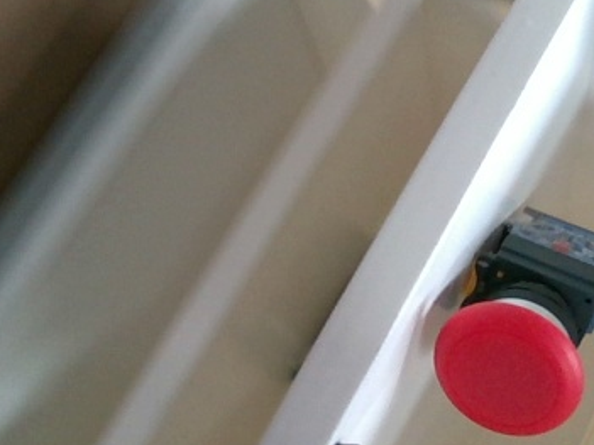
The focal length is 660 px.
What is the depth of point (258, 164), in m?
0.289
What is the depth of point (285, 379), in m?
0.259
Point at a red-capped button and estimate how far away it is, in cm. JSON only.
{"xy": [506, 368], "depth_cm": 17.9}
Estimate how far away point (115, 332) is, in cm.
25.9
